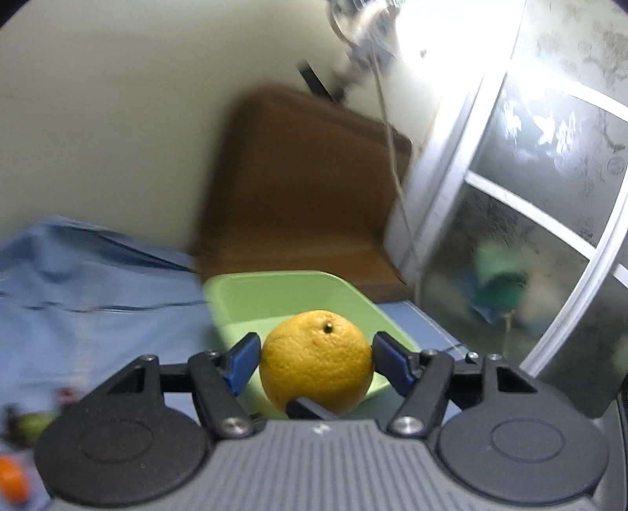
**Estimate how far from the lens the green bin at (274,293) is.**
~32.5 centimeters.

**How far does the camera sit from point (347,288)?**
~35.9 centimeters.

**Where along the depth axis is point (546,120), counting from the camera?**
~37.8 centimeters.

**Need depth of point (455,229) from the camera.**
~56.8 centimeters.

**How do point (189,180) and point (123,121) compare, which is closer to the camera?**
Point (123,121).

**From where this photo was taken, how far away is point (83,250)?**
~28.4 centimeters.

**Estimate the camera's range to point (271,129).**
~33.9 centimeters.

